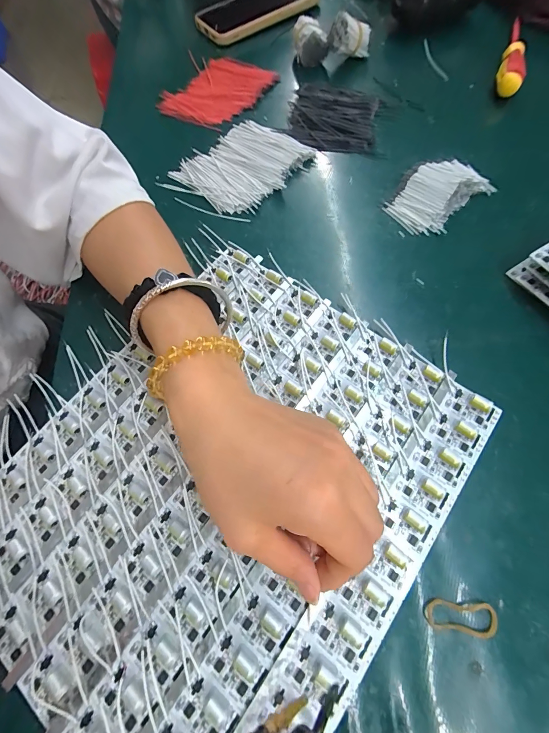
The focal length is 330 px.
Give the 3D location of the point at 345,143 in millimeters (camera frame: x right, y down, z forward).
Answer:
(75, -235, 344)

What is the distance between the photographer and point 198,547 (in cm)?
19.2

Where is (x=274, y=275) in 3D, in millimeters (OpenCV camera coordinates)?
(0, -75, 267)

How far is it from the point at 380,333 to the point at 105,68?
4.507 feet

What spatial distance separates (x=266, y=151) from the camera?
33.4 cm

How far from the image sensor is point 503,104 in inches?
14.16

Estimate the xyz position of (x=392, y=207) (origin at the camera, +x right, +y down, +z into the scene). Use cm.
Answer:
(10.9, -14.6, 30.0)

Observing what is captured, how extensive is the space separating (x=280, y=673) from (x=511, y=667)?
0.120 meters

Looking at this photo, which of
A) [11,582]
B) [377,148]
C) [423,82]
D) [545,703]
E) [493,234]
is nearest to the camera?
[545,703]

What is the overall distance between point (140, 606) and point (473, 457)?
21.8cm

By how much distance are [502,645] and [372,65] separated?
58.7cm

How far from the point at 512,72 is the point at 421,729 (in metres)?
0.546

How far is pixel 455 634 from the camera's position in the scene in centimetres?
17.4

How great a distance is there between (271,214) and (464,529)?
29.2cm

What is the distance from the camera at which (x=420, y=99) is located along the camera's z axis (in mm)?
375

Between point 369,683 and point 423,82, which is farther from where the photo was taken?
point 423,82

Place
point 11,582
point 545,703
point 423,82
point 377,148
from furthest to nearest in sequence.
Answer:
1. point 423,82
2. point 377,148
3. point 11,582
4. point 545,703

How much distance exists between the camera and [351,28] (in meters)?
0.386

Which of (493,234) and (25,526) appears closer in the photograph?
(25,526)

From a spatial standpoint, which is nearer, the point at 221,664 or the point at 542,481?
the point at 221,664

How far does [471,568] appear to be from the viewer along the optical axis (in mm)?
187

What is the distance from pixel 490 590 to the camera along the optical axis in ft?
0.597

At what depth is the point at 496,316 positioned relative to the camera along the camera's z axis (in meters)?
0.252
